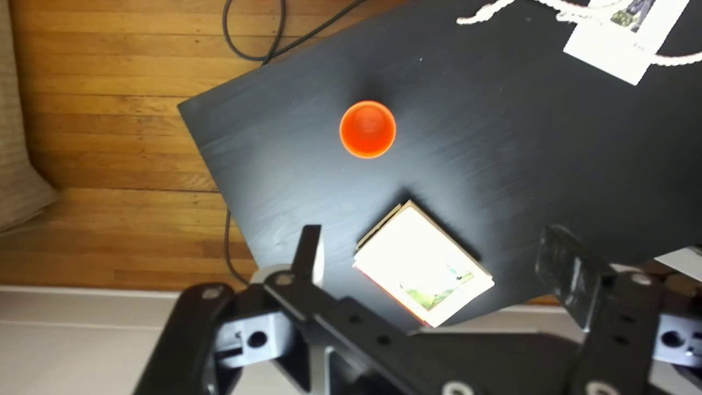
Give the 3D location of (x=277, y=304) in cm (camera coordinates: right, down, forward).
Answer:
(-2.0, 2.8, 10.8)

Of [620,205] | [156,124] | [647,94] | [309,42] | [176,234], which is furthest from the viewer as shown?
[176,234]

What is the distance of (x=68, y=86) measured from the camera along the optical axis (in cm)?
110.4

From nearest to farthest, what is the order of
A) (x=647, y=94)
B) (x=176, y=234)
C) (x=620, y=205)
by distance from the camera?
(x=647, y=94) < (x=620, y=205) < (x=176, y=234)

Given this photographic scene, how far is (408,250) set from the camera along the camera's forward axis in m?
0.676

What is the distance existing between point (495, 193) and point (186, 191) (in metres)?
0.887

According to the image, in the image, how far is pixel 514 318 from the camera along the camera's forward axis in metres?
1.212

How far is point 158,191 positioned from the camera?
118.3 cm

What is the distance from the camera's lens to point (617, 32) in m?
0.601

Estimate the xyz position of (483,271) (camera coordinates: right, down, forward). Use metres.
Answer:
(0.216, 0.121, 0.672)

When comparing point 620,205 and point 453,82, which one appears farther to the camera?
point 620,205

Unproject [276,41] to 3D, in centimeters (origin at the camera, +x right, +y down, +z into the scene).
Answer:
(-20.1, -40.8, 104.5)

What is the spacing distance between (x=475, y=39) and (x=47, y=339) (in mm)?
1266

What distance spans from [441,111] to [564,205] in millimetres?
265

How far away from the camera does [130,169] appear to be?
1.168 metres

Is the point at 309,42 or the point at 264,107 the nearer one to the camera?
the point at 264,107

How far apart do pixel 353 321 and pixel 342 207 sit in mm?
605

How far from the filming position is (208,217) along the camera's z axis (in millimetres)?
1202

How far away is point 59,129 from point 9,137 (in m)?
0.123

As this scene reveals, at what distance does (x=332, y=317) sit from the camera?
0.298ft

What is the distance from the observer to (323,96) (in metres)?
0.643

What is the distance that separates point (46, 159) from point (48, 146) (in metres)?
0.040

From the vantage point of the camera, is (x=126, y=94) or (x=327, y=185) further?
(x=126, y=94)
